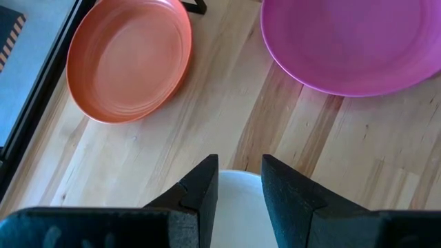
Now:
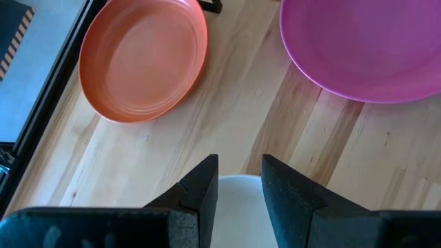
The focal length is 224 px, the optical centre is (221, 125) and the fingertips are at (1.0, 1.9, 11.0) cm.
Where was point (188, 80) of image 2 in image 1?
[174, 79]
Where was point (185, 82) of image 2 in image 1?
[170, 81]
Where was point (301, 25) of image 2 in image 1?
[282, 24]
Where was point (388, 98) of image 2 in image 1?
[365, 91]
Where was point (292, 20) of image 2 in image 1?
[273, 20]
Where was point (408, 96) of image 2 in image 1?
[384, 89]
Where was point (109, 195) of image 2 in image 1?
[99, 196]
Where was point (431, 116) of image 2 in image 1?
[407, 108]
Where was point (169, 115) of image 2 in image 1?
[157, 114]
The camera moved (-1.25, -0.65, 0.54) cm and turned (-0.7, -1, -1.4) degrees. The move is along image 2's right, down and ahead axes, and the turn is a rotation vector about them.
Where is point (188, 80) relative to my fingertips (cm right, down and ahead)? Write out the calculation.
Same point in image 1: (174, 79)
Lens distortion: small
Without the rotation = (174, 79) rotated by (0.7, 1, 1.4) degrees = (179, 75)
Parallax in x = 179 - 188 = -9 px, too small to triangulate
Depth ≈ 28.3 cm
Right of the camera = (x - centre x) * depth / focal length = (188 - 221) * 28.3 / 224 = -4.2 cm
Down from the camera = (y - centre y) * depth / focal length = (80 - 125) * 28.3 / 224 = -5.7 cm
From the fingertips = (right, down, depth) - fingertips = (-4.2, -5.7, 28.3) - (1.0, 1.9, 11.0) = (-5.2, -7.6, 17.3) cm
Between the fingers? no
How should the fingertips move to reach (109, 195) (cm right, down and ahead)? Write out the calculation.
Same point in image 1: (99, 196)
Lens distortion: small
Without the rotation = (99, 196) rotated by (0.7, 1, 1.4) degrees = (103, 189)
Parallax in x = 103 - 109 = -6 px, too small to triangulate
Depth ≈ 30.5 cm
Right of the camera ≈ -15.4 cm
Down from the camera ≈ 9.6 cm
From the fingertips = (right, down, depth) - fingertips = (-15.4, 9.6, 30.5) - (1.0, 1.9, 11.0) = (-16.4, 7.7, 19.5) cm
Between the fingers? no
